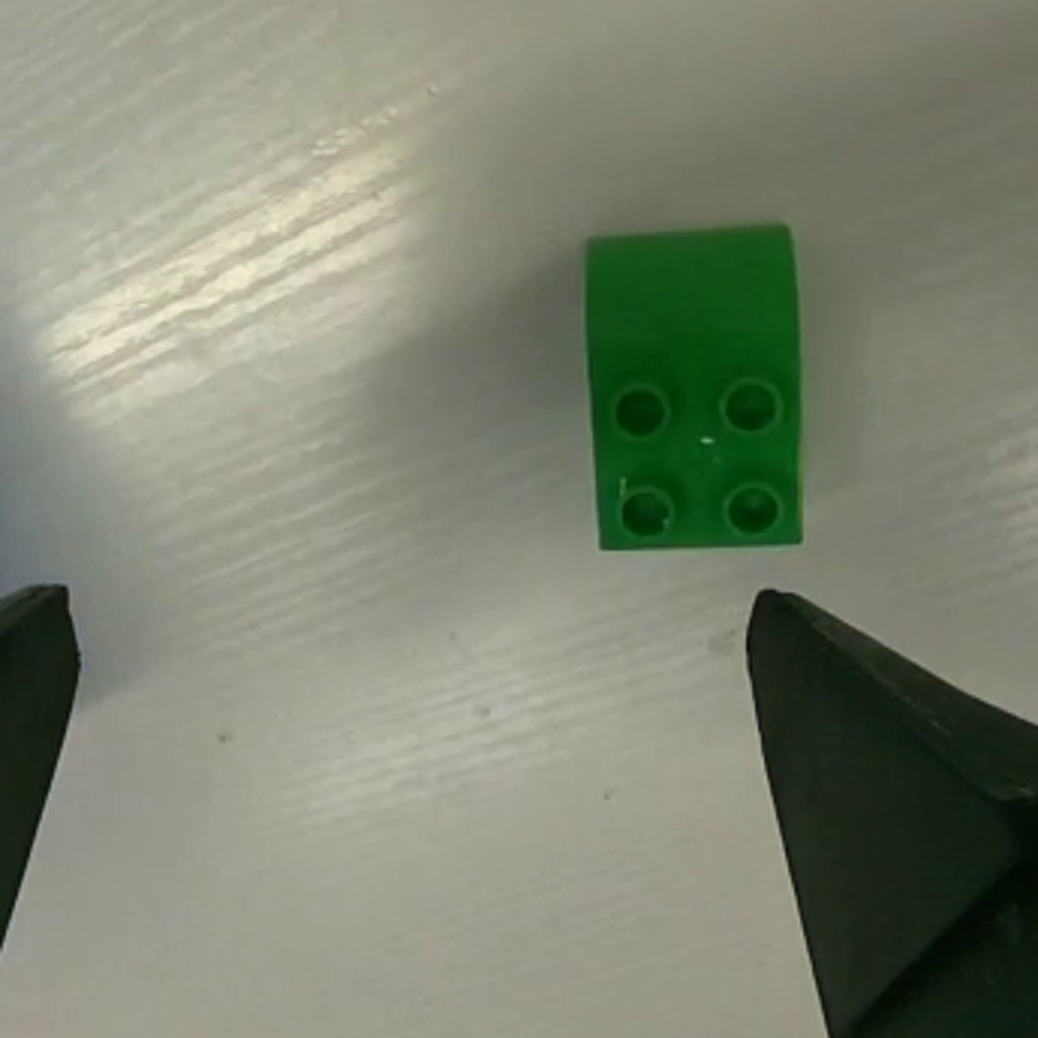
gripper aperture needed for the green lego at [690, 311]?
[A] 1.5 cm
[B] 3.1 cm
B
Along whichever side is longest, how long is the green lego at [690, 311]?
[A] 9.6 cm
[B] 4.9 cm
B
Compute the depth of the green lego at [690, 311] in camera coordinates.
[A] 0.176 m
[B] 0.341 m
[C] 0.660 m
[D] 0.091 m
A
